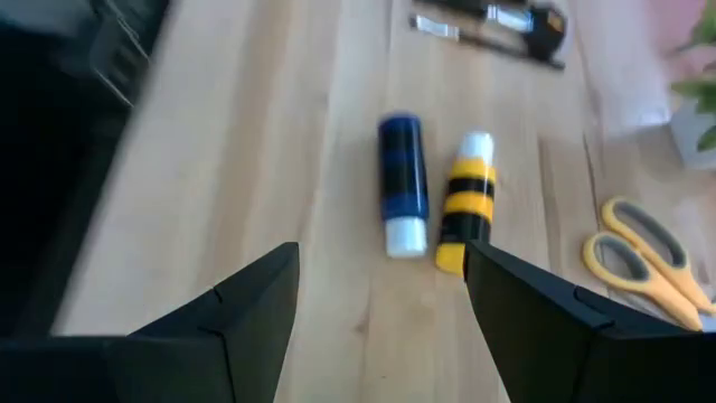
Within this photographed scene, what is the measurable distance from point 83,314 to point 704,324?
41.4 centimetres

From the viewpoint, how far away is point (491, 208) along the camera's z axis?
0.813ft

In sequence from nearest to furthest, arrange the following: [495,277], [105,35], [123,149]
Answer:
[495,277]
[105,35]
[123,149]

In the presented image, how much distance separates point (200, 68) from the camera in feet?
0.96

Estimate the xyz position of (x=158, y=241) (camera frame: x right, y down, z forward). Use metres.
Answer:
(-0.131, 0.027, 0.242)

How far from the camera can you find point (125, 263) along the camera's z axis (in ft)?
0.77

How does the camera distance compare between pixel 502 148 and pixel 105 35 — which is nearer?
pixel 105 35

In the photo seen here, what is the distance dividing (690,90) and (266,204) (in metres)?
0.31

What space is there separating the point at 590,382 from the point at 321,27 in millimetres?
327

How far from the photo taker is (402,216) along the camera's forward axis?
0.780 feet

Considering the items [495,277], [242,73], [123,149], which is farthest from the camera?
[242,73]

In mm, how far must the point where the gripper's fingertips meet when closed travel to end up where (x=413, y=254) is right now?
138

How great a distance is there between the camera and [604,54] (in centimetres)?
35.1

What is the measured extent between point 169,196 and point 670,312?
14.40 inches

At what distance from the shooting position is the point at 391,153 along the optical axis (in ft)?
0.83

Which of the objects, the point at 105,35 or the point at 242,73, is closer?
the point at 105,35

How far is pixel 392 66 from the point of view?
316mm

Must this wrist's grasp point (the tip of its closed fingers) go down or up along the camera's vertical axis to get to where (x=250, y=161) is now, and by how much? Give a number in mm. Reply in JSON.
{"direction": "up", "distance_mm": 47}

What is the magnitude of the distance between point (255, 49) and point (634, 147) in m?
0.34

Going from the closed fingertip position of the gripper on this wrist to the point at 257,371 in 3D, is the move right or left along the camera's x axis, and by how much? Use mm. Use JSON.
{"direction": "left", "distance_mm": 30}

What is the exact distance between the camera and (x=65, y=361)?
0.116 ft

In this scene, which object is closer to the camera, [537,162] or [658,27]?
[537,162]

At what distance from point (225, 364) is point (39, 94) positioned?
1.003 ft

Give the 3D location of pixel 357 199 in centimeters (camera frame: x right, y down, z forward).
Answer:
(0.2, -0.1, 27.0)

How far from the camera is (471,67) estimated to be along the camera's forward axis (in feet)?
1.07

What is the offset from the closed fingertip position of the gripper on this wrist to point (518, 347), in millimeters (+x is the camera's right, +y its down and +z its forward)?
(25, 13, -30)

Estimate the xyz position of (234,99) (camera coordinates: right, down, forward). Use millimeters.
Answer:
(-94, -80, 287)
